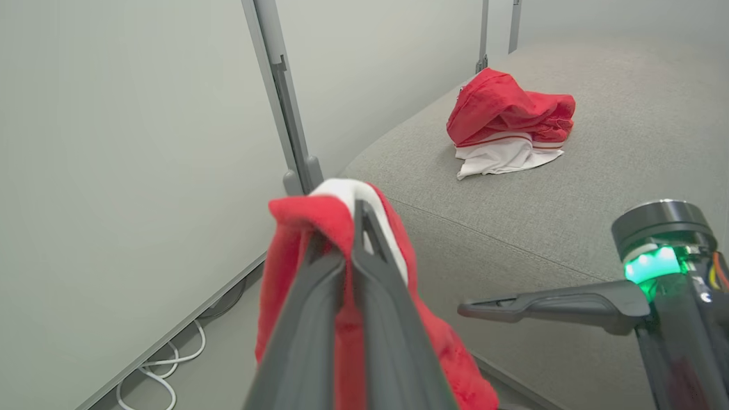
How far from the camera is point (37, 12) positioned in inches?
15.38

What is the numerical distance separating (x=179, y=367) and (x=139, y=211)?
35.4 cm

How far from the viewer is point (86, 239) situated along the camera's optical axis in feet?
1.704

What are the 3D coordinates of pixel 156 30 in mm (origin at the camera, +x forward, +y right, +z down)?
(506, -326, -274)

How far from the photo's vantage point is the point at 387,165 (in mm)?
572

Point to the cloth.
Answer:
[291, 247]

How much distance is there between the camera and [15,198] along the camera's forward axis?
0.433 m

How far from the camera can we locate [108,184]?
0.520 m

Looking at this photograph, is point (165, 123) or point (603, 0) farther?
point (603, 0)

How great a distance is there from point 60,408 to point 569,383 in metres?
0.793

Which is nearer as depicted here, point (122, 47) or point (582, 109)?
point (122, 47)

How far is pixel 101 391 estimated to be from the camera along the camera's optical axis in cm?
61.0

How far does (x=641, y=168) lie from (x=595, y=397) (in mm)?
300

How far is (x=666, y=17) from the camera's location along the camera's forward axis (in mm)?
1015

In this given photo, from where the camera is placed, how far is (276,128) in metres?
0.751

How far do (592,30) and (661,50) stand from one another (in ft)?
1.506

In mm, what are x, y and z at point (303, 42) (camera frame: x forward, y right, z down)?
(730, -133, -360)

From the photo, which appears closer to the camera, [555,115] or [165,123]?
[555,115]
